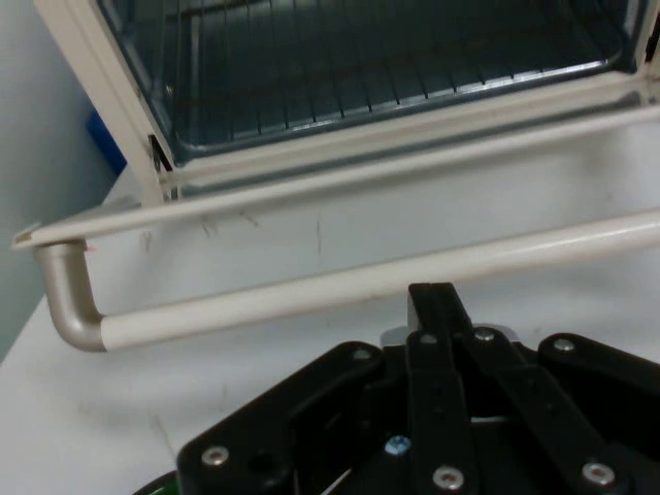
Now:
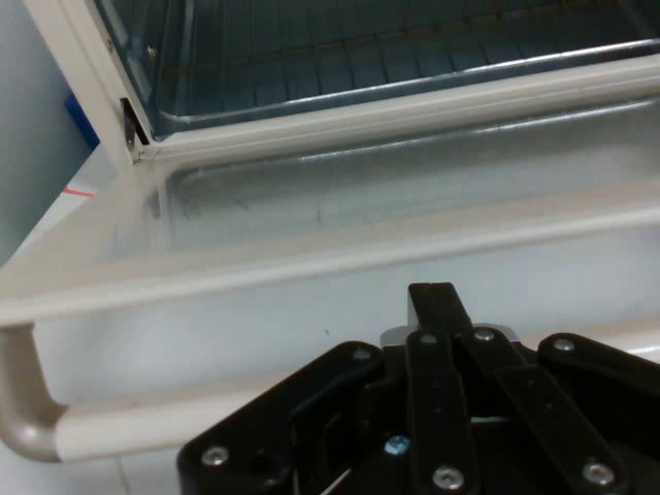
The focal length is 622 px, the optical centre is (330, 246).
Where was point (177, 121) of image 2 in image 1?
[195, 149]
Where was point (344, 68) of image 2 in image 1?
[333, 97]
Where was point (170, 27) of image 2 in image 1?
[182, 64]
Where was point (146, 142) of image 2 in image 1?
[170, 169]
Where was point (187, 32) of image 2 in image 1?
[195, 66]
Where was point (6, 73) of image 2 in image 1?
[35, 104]
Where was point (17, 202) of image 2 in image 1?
[50, 217]
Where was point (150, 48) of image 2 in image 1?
[168, 87]
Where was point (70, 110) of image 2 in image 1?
[91, 132]
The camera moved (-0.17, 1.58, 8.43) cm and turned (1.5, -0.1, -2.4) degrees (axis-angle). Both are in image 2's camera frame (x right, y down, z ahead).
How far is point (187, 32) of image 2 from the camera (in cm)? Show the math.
Match in image 1: (195, 66)
Lens distortion: small
Corrected for the turn = (195, 66) rotated by (-1.5, 0.1, 2.4) degrees = (204, 78)
Shift in y = 78 - 32 = 46 px
Pixels from centre = 78 - 246 = -168 px
Depth = (focal length * move down - pixels from centre * move ahead) / shift = (622 * 1.58 - (-168) * 8.43) / 46 = (982.76 - (-1416.24)) / 46 = 2399 / 46 = 52.2 cm
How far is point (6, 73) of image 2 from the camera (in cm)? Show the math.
Match in image 1: (35, 104)
Lens distortion: small
Corrected for the turn = (35, 104) rotated by (-1.5, 0.1, 2.4) degrees = (44, 109)
Shift in x = 44 - 6 = 38 px
Pixels from centre = 44 - 330 = -286 px
Depth = (focal length * move right - pixels from centre * move ahead) / shift = (622 * (-0.17) - (-286) * 8.43) / 38 = (-105.74 - (-2410.98)) / 38 = 2305.24 / 38 = 60.7 cm
